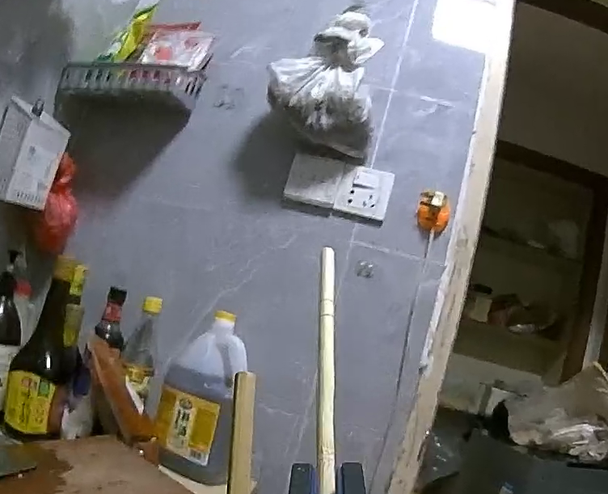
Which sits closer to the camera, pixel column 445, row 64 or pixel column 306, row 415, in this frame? Pixel column 306, row 415
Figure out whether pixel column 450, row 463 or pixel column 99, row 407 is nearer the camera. Pixel column 99, row 407
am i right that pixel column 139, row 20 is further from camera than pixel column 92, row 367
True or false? True
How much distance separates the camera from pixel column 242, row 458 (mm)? 140 millimetres
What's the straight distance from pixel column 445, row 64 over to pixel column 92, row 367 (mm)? 796 millimetres
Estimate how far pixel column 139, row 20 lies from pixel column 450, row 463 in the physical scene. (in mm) 1771 millimetres
